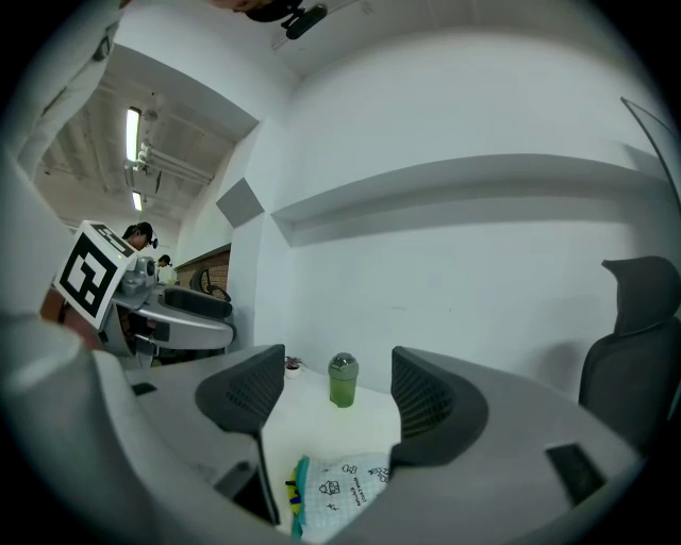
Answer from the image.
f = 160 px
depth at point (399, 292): 54.6 centimeters
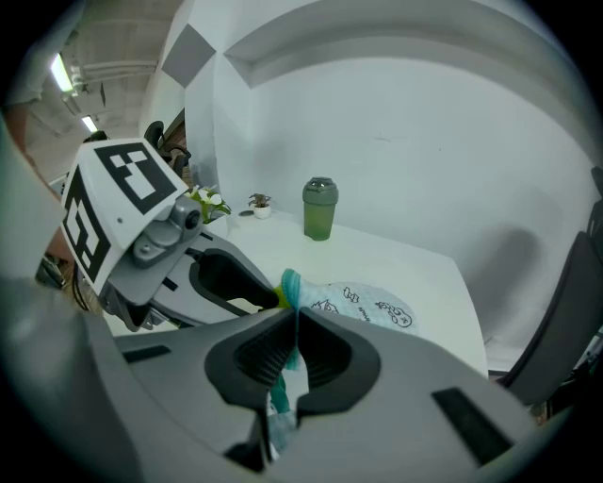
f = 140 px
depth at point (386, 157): 36.0 centimeters
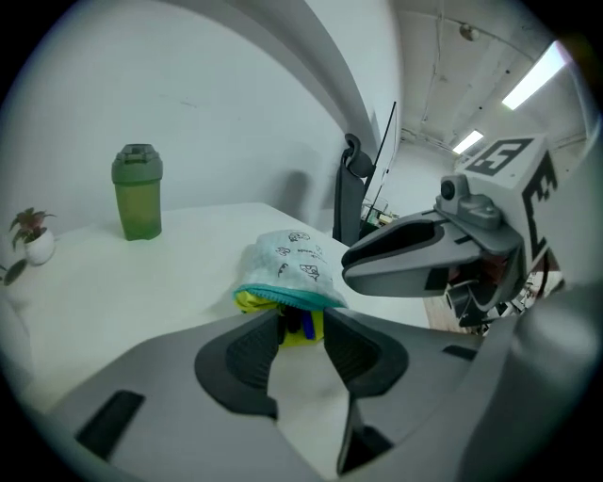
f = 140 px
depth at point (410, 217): 11.8 centimeters
